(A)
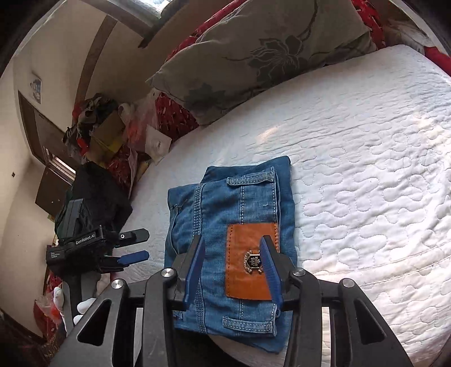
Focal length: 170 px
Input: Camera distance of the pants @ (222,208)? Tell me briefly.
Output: Depth: 22.5 cm.
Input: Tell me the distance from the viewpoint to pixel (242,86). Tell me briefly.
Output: Close to 41.2 cm.
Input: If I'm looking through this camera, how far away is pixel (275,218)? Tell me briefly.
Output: I'd say 17.9 cm.
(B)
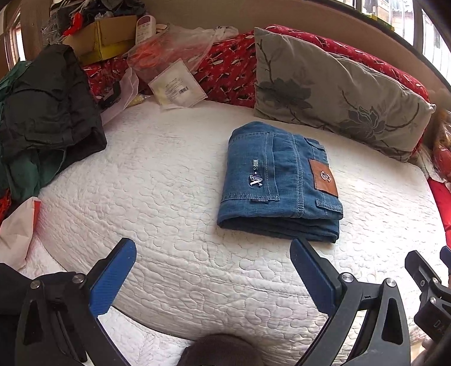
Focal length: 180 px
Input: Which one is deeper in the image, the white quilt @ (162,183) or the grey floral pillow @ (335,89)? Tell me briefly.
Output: The grey floral pillow sits farther back.
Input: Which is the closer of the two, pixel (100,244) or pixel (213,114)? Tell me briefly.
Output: That would be pixel (100,244).
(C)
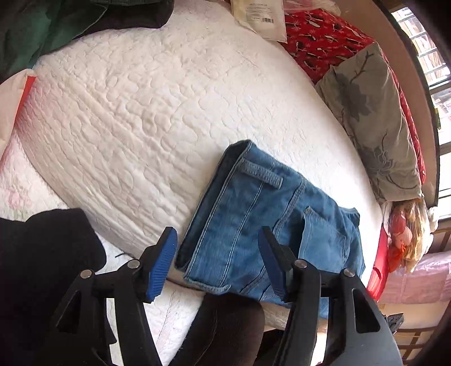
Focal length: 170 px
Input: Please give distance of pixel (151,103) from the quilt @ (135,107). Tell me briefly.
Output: Estimated: 1.9 cm.
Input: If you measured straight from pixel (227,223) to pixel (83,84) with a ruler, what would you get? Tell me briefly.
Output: They're about 24.9 cm apart.
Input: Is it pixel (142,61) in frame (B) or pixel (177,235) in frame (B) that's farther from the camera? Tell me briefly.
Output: Pixel (142,61) in frame (B) is the farther one.
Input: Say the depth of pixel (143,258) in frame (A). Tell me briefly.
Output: Looks like 29.0 cm.
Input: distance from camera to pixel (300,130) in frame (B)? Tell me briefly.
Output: 46.2 cm or so.
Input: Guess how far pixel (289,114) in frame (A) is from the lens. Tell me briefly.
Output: I'd say 28.6 cm.
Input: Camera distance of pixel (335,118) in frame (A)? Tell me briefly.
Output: Close to 21.2 cm.
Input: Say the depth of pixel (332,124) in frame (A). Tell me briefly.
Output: 21.1 cm, roughly.
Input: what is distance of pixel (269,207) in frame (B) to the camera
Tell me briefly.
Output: About 22.9 cm from the camera.
